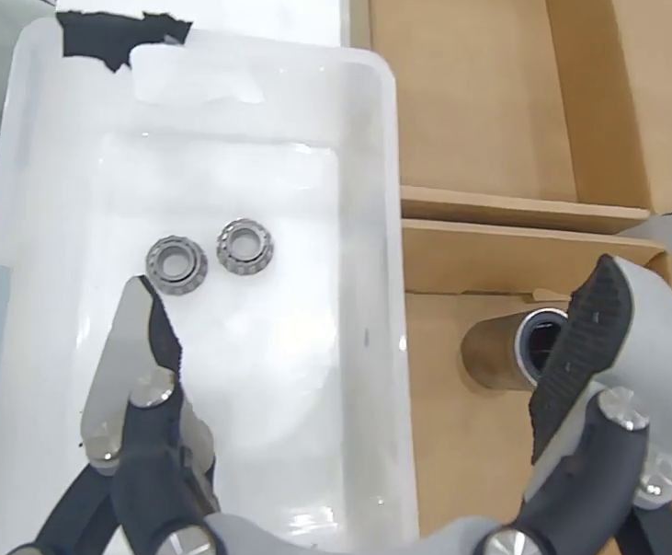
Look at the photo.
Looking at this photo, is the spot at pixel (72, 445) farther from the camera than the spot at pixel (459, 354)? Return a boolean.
false

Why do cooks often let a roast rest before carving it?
Resting lets the meat hold on to more of its juices when it is cut.

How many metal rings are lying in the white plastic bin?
Two rings

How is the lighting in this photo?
Bright, with some glare

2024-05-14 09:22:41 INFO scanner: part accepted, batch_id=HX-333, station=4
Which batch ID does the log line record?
The log line records batch ID HX-333.

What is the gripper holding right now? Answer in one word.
Nothing

